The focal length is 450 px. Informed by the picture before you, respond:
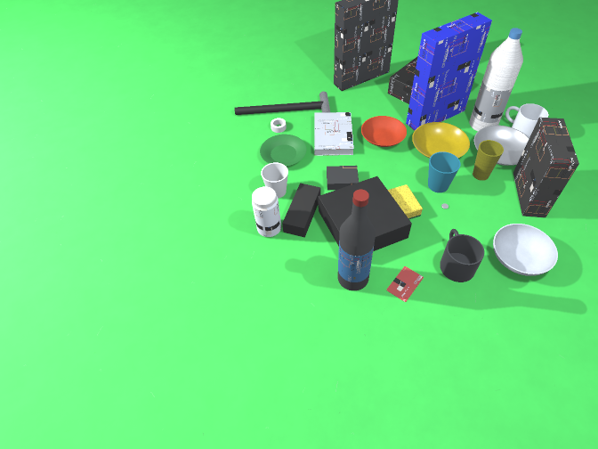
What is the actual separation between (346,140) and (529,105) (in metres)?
0.567

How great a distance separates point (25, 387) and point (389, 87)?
1.311m

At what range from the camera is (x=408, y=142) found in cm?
136.7

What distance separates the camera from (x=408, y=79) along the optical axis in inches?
57.33

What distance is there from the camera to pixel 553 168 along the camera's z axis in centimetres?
103.1

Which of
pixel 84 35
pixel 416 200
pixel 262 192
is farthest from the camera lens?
pixel 84 35

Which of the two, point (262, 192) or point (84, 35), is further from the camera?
point (84, 35)

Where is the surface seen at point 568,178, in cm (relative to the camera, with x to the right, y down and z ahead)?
(64.6, -11.0, 104.8)

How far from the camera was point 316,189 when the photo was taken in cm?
121.2

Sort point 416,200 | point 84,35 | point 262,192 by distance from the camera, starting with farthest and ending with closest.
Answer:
point 84,35 → point 416,200 → point 262,192

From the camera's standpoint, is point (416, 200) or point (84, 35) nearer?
point (416, 200)

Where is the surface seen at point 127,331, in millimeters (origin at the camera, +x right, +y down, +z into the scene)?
(-388, 243, 1027)

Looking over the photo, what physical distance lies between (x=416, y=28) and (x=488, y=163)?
33.22 inches

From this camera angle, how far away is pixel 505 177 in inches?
49.66

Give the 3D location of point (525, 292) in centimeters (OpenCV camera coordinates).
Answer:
(53.5, 16.1, 103.6)

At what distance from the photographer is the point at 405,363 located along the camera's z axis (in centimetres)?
94.9

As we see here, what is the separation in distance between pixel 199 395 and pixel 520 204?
3.093 feet

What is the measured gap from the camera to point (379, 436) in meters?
0.864

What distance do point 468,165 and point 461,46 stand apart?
12.99 inches

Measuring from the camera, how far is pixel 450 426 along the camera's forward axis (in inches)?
34.16

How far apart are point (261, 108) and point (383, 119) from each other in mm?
397

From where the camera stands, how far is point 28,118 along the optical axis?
4.982 ft

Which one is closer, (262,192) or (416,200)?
(262,192)
